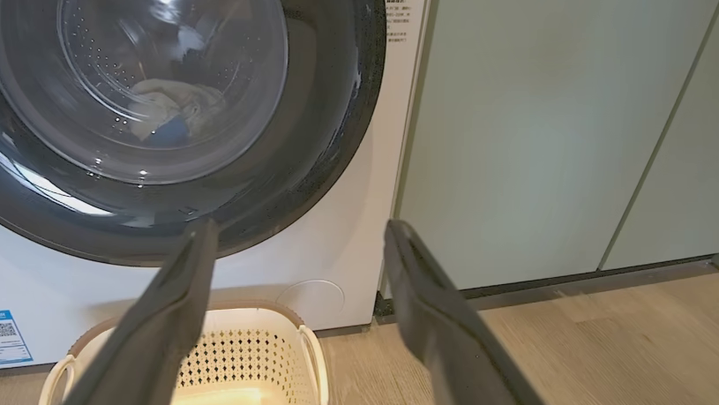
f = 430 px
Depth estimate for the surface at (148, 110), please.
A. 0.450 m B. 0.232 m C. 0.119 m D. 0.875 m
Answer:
A
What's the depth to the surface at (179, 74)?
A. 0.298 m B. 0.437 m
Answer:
B
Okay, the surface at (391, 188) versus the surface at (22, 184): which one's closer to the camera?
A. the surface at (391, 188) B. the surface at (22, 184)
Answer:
B
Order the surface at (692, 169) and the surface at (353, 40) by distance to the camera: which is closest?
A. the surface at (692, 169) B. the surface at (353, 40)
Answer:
B
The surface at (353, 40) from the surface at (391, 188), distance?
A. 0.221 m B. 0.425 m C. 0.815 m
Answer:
A
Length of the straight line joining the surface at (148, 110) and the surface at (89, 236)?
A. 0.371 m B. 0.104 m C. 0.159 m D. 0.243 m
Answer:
C
